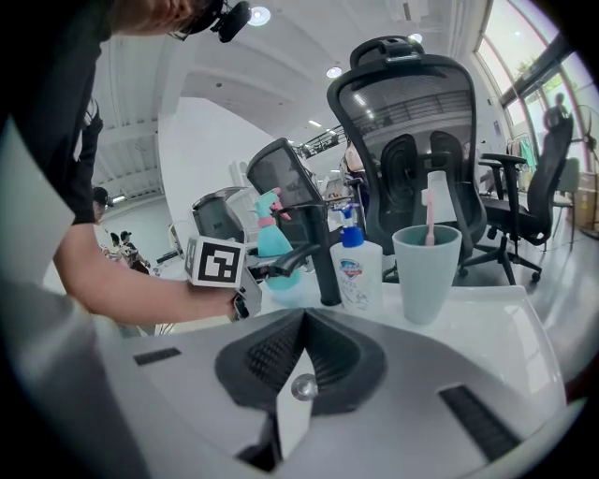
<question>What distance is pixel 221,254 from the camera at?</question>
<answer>Approx. 17.4 cm.</answer>
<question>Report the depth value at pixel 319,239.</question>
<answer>Approx. 22.3 cm.</answer>
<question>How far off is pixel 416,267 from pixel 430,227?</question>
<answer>Approx. 6.8 cm.</answer>
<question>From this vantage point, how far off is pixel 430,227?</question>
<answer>Approx. 15.2 cm.</answer>
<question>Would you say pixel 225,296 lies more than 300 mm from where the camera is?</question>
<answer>No.</answer>
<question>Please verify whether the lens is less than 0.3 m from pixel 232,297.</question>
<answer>Yes.</answer>
